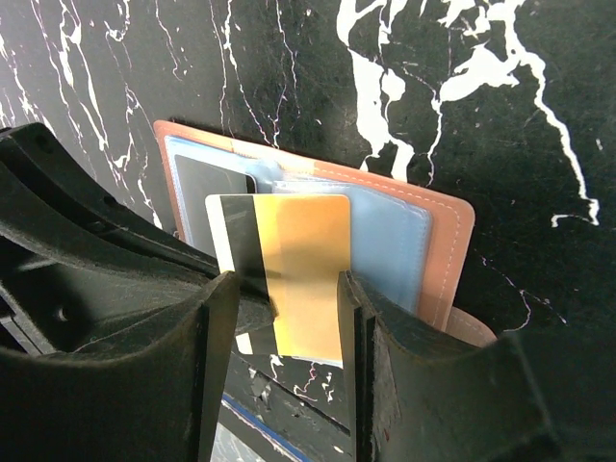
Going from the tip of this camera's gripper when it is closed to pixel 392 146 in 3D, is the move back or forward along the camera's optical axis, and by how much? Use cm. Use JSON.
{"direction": "back", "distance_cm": 3.0}

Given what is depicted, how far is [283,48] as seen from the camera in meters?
0.128

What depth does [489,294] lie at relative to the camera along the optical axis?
120mm

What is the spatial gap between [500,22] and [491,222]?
0.170 feet

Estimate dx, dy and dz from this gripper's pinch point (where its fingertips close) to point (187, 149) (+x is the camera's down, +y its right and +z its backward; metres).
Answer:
(-0.055, -0.047, -0.023)

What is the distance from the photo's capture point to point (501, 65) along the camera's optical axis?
3.58 inches

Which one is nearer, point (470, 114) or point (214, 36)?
point (470, 114)

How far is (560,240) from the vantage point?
100 millimetres

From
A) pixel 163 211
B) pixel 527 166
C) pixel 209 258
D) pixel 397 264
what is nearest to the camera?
pixel 527 166

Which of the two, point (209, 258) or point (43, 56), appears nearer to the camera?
point (209, 258)

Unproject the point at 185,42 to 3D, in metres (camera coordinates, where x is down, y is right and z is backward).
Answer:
(-0.080, -0.052, -0.157)

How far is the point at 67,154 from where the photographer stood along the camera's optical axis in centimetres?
15.2

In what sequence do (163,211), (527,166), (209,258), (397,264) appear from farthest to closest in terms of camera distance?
(163,211) → (209,258) → (397,264) → (527,166)

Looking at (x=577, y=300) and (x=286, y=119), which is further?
(x=286, y=119)

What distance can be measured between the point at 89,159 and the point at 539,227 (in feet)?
0.950

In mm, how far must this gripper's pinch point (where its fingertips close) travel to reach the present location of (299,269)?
6

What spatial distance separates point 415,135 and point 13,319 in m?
0.146

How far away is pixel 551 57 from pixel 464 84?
0.020m

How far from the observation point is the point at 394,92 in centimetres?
11.1

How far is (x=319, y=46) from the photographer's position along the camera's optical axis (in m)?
0.119

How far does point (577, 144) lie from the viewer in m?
0.088

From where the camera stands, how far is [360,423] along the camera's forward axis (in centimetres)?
10.5

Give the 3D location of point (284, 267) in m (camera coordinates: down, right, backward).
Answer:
(0.013, -0.010, -0.153)

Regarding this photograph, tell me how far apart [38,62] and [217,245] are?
0.726 feet

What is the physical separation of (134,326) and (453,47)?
10.4 centimetres

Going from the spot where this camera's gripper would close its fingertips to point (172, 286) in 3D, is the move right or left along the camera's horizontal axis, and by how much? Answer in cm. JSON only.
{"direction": "left", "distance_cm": 4.4}

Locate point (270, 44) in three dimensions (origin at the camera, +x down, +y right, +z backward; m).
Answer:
(-0.066, -0.013, -0.131)
